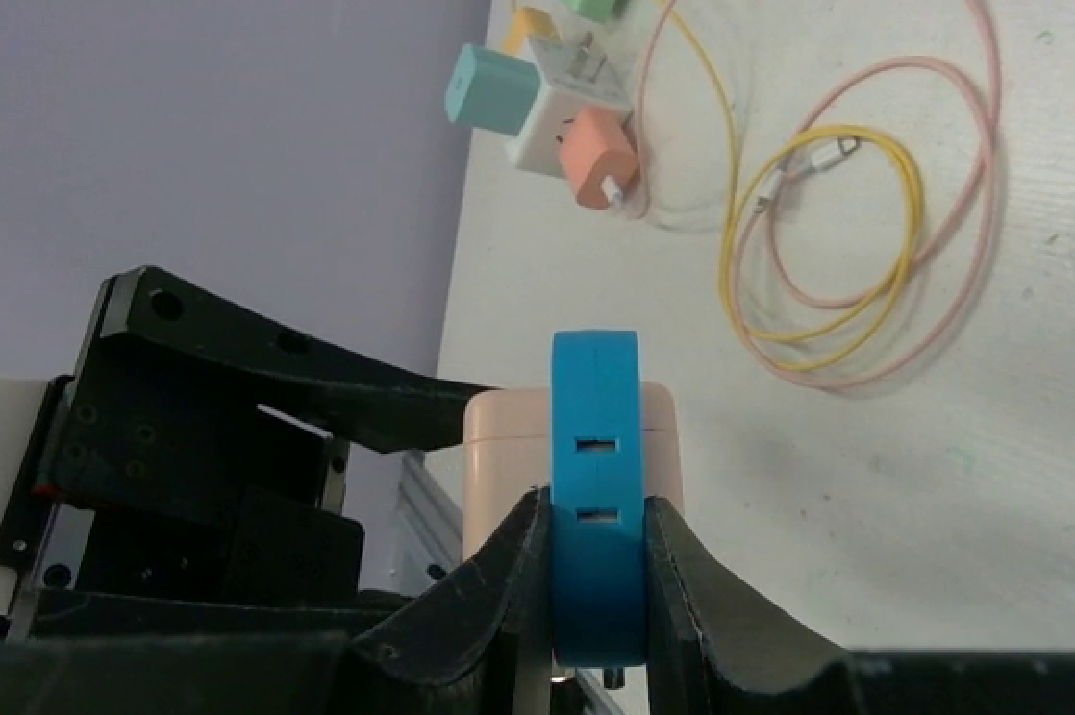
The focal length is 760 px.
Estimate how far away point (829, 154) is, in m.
0.32
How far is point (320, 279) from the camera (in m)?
0.68
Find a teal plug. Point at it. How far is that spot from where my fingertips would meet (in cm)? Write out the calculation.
Where the fingertips would meet: at (600, 512), depth ≈ 14.9 cm
Teal plug: at (491, 91), depth ≈ 42.5 cm
Ahead = object depth - fingertip depth = 42.5 - 14.9 = 27.6 cm
Right of the fingertips ≈ -6.4 cm
Down from the fingertips ≈ -20.4 cm
Straight-line distance = √(ahead² + right² + down²) = √(27.6² + (-6.4)² + (-20.4)²) = 34.9 cm
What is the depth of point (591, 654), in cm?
12.8
